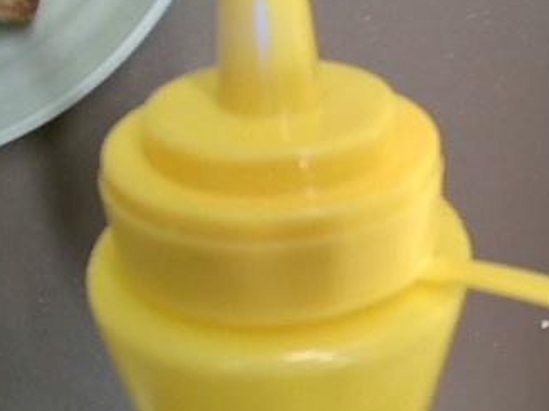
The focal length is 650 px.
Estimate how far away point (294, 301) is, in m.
0.07
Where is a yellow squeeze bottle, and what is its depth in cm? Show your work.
Location: (276, 327)
Edge pixels: (106, 230), (424, 268)
Size in the image = sqrt((424 - 106)^2 + (268 - 230)^2) = 320 px
Real size ≈ 3.7 cm
Depth = focal length * real size / size in the image = 650 * 3.7 / 320 = 7.5 cm
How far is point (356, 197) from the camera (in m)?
0.07
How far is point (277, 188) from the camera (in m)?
0.07
